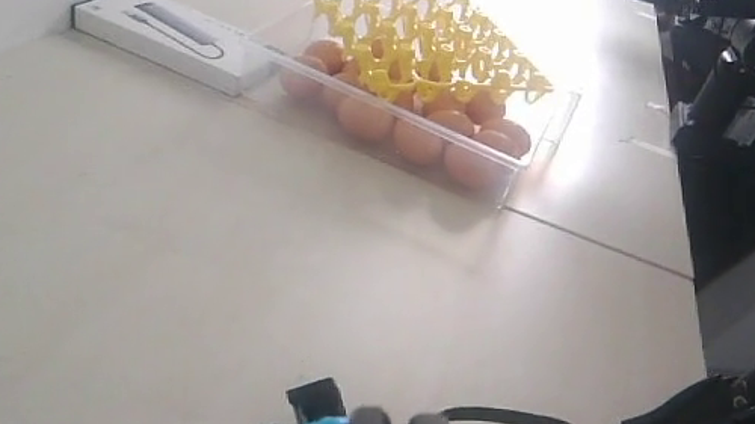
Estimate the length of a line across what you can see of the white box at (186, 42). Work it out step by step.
Physical size ≈ 18.5 cm
Edges: (90, 1), (266, 76)
Size in the image = √((266 − 90)² + (76 − 1)²) = 191 px
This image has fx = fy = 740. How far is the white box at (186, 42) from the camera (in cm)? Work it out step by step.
Depth = focal length × physical size ÷ size in the image = 740 × 18.5 ÷ 191 = 71.7 cm
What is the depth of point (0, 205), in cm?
51.3
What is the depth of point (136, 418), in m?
0.417
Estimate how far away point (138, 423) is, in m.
0.415
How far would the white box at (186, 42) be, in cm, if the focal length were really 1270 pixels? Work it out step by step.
Depth = focal length × physical size ÷ size in the image = 1270 × 18.5 ÷ 191 = 123.0 cm
